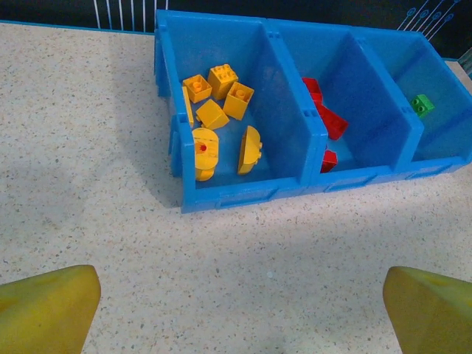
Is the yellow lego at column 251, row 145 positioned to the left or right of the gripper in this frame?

right

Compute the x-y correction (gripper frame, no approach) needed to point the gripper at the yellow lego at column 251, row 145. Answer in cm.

1.4cm right, 6.5cm down

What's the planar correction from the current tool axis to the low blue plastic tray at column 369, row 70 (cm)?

18.7cm right, 2.2cm up

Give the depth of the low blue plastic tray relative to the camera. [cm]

41.5cm

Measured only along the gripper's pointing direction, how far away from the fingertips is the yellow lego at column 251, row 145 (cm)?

29.5cm

